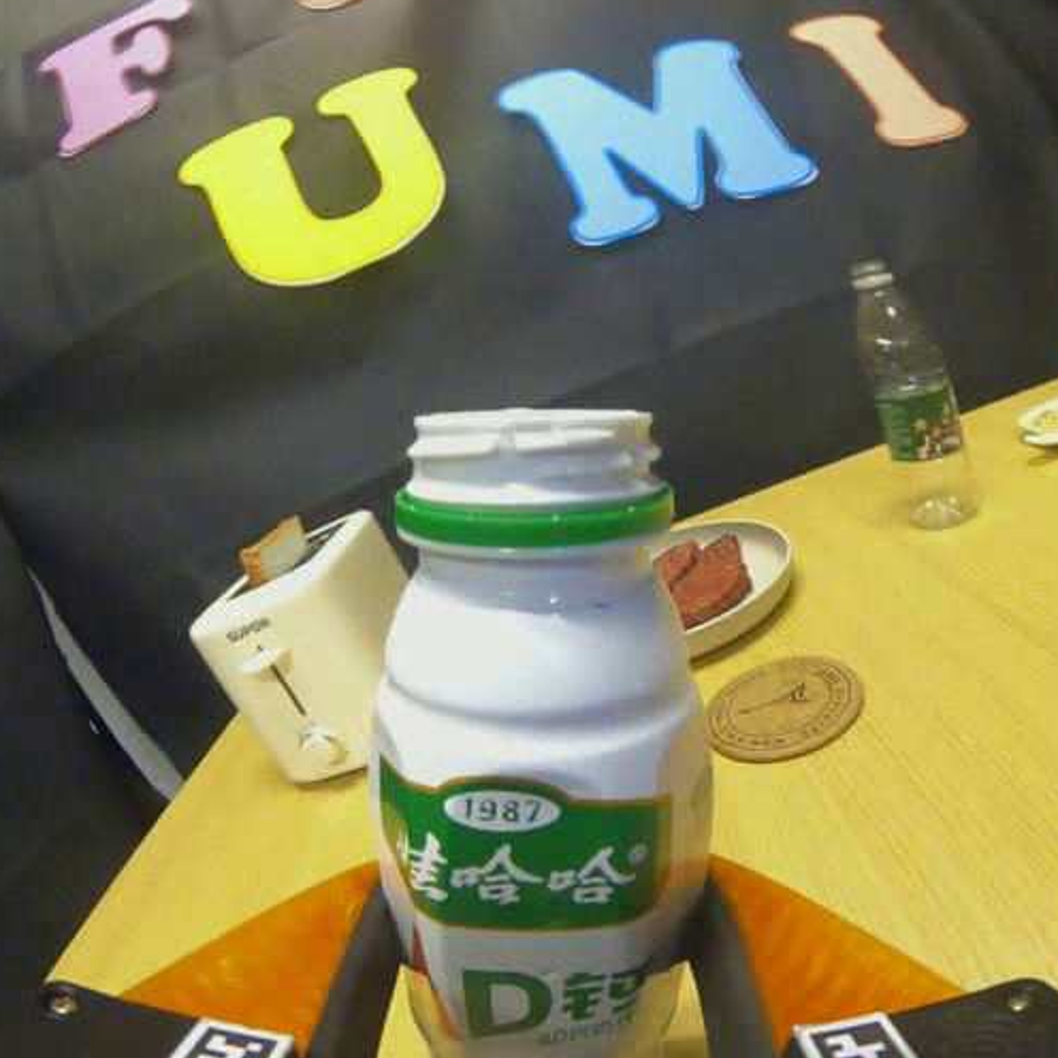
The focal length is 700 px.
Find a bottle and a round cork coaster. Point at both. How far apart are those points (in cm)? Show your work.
Bottle: at (538, 756), depth ≈ 8.8 cm
Round cork coaster: at (783, 707), depth ≈ 32.9 cm
Offset in the image plane ≈ 12.2 cm
Depth offset = 32.9 - 8.8 = 24.1 cm
Distance = √(offset in the image plane² + depth offset²) = √(12.2² + 24.1²) = 27.0 cm
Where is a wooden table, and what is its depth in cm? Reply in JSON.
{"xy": [1024, 756], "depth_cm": 22.4}
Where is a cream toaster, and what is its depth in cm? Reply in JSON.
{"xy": [299, 660], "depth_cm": 42.8}
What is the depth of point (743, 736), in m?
0.321
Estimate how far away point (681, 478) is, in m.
0.769
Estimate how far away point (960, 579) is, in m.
0.373
